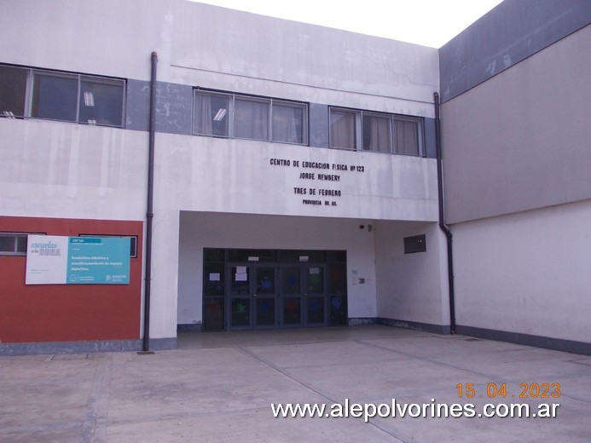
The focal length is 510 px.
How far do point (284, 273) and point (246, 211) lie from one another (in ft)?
13.8

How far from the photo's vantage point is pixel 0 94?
10594 mm

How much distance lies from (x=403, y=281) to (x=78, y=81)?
1034 cm

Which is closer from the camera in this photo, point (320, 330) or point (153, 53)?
point (153, 53)

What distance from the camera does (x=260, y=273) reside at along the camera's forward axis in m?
15.5

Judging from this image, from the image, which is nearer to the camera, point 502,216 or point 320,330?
point 502,216

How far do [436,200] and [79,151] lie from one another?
30.4ft

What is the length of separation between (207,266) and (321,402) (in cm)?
867

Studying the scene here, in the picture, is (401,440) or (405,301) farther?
(405,301)

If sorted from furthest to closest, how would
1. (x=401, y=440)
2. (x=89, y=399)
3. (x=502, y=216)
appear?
(x=502, y=216)
(x=89, y=399)
(x=401, y=440)

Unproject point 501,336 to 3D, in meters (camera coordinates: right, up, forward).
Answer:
(4.95, -2.76, 12.21)

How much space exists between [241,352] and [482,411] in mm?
5961

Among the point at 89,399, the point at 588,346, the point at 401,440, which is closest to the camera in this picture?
the point at 401,440

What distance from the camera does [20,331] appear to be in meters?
10.2

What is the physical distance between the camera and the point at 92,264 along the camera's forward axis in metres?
10.8

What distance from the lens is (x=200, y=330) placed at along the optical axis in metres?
14.6

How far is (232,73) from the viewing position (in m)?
12.4

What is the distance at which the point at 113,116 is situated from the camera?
11453 millimetres

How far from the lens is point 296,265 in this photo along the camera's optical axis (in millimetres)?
15984

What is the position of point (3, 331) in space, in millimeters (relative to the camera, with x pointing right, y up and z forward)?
(-5816, -2202, 10109)

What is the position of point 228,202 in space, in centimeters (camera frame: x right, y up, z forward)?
(-157, 45, 1197)

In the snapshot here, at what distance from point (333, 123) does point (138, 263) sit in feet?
20.2

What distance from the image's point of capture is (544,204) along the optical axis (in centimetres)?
1097
